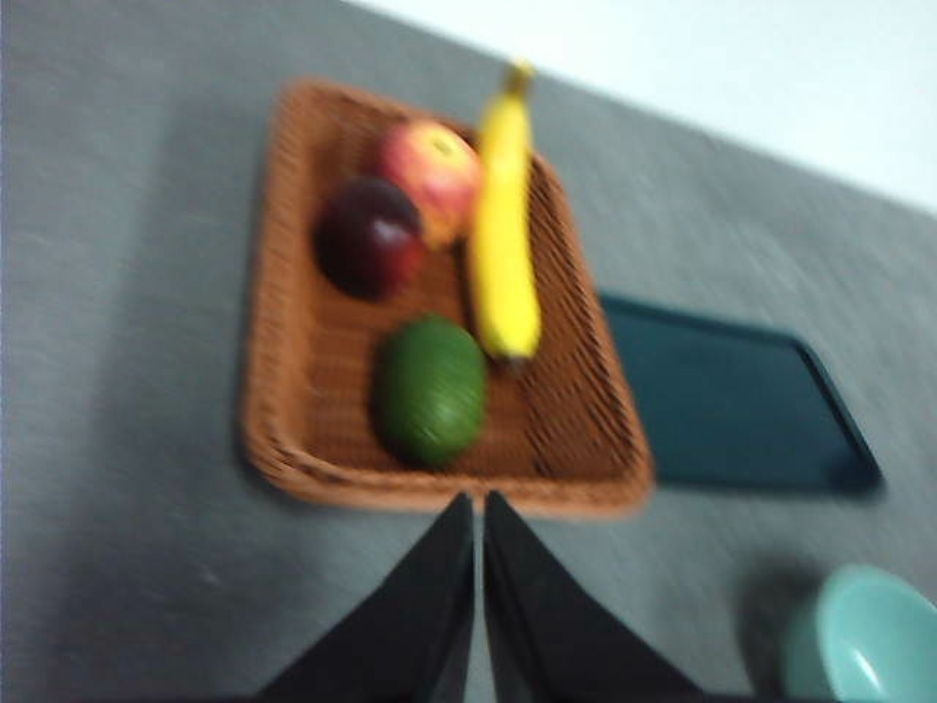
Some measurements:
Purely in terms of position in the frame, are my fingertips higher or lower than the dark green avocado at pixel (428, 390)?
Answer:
Lower
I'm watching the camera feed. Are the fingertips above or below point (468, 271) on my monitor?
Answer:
Below
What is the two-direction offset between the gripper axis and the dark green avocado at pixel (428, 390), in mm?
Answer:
25 left and 55 down
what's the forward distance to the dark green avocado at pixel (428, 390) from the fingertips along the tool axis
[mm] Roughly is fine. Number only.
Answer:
181
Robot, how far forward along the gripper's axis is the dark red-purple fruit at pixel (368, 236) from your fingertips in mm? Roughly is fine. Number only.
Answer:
250
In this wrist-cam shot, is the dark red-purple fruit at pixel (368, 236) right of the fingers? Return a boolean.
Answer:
False
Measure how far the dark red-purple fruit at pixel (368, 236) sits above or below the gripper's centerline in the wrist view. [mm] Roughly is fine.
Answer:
5 up
